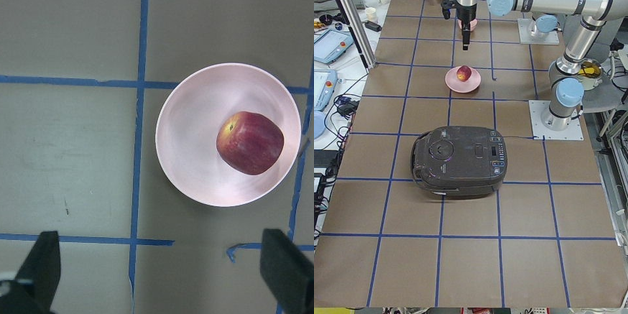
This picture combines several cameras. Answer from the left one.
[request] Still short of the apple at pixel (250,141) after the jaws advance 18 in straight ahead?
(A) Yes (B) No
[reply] B
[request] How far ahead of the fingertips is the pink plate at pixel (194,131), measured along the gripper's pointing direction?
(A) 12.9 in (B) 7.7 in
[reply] A
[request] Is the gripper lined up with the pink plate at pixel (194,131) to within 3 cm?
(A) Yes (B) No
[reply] B
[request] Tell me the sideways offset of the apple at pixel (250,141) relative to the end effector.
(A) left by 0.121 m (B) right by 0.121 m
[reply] B
